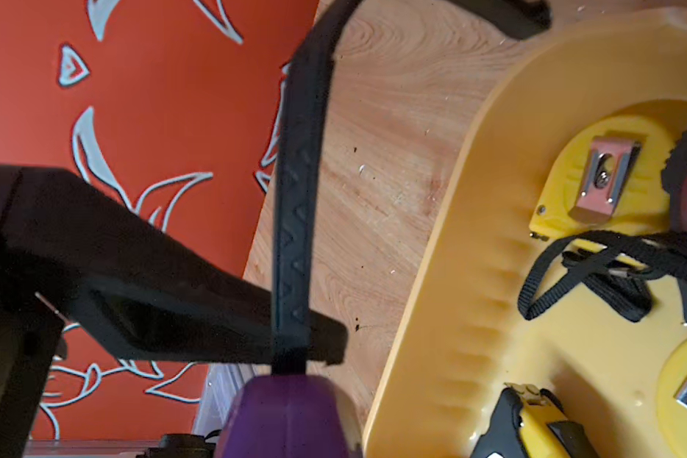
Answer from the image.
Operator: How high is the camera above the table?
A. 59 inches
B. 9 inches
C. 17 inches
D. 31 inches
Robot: B. 9 inches
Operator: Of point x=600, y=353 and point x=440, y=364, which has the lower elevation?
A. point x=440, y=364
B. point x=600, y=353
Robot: B. point x=600, y=353
